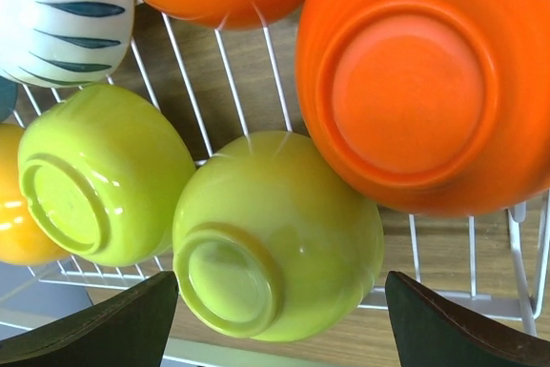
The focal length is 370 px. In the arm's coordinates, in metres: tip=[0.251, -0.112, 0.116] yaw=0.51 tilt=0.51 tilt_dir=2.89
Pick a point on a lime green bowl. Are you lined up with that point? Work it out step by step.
Lime green bowl: pixel (279, 245)
Going straight down, the gripper lands at: (280, 280)
Error right in the picture ≈ -0.003 m
Error up in the picture ≈ 0.012 m
Picture right, in the arm's axes = (cos(yaw), sin(yaw)) = (cos(0.51), sin(0.51)) = (0.873, 0.488)
Picture up, in the arm's axes = (-sin(yaw), cos(yaw)) = (-0.488, 0.873)
Move = error right * picture right + error up * picture up = -0.003 * (0.873, 0.488) + 0.012 * (-0.488, 0.873) = (-0.008, 0.009) m
Target = tip + move = (0.251, -0.112) + (-0.008, 0.009) = (0.243, -0.103) m
Distance to move = sqrt((-0.008)^2 + 0.009^2) = 0.012 m
Lined up (within 0.02 m)? 0.012 < 0.02, so yes
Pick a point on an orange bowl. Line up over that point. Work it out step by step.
Orange bowl: pixel (442, 105)
Going straight down, the gripper lands at: (280, 280)
Error right in the picture ≈ 0.049 m
Error up in the picture ≈ 0.072 m
Picture right, in the arm's axes = (cos(yaw), sin(yaw)) = (cos(0.51), sin(0.51)) = (0.873, 0.488)
Picture up, in the arm's axes = (-sin(yaw), cos(yaw)) = (-0.488, 0.873)
Move = error right * picture right + error up * picture up = 0.049 * (0.873, 0.488) + 0.072 * (-0.488, 0.873) = (0.008, 0.087) m
Target = tip + move = (0.251, -0.112) + (0.008, 0.087) = (0.259, -0.025) m
Distance to move = sqrt(0.008^2 + 0.087^2) = 0.087 m
Lined up to begin with (within 0.02 m)? 0.087 >= 0.02, so no
